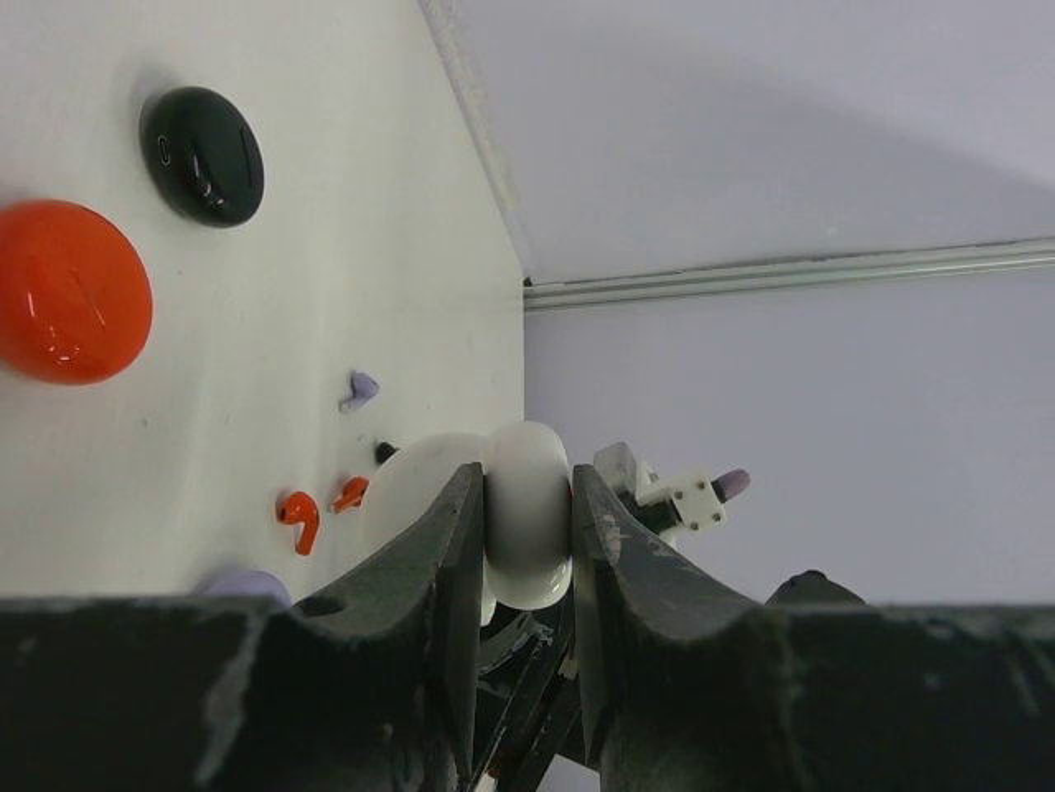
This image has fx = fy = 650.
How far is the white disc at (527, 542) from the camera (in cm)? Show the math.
Real span ≈ 4.1 cm
Opposite edges: (525, 423), (529, 609)
Span in pixels = √((529 − 525)² + (609 − 423)²) = 186 px
Distance = focal length × real span ÷ span in pixels = 650 × 4.1 ÷ 186 = 14.3 cm
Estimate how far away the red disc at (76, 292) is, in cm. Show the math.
Real span ≈ 4.7 cm
Opposite edges: (76, 205), (76, 383)
Span in pixels = 383 − 205 = 178 px
Distance = focal length × real span ÷ span in pixels = 650 × 4.7 ÷ 178 = 17.2 cm
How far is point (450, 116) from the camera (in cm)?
62.5
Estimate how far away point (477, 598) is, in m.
0.119
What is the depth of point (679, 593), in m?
0.078
